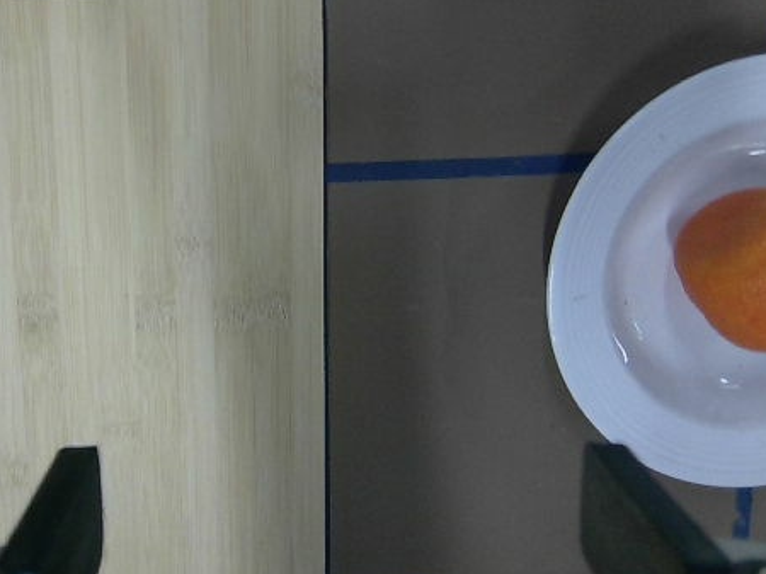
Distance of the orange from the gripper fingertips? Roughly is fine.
about 29 centimetres
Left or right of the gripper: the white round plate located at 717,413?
right
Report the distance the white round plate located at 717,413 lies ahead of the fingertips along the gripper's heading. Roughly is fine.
about 24 centimetres
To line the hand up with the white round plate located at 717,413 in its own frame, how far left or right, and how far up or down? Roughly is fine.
right: 22 centimetres; down: 9 centimetres
